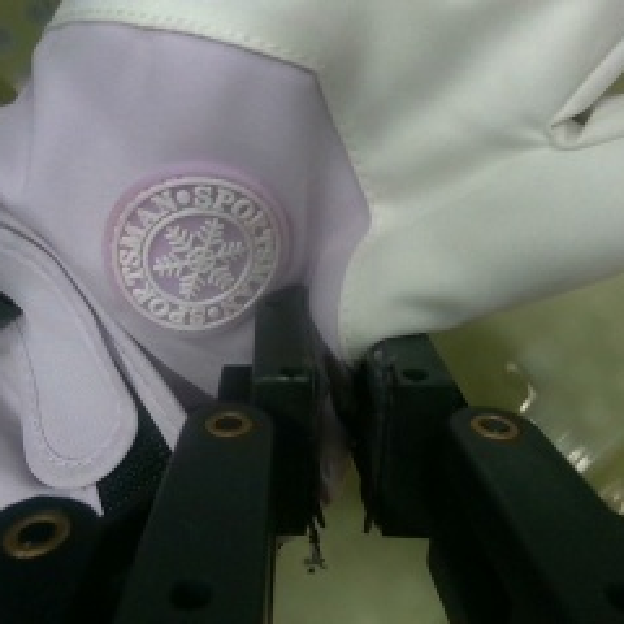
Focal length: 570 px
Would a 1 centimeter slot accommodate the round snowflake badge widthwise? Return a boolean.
False
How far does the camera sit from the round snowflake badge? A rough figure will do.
9 centimeters.
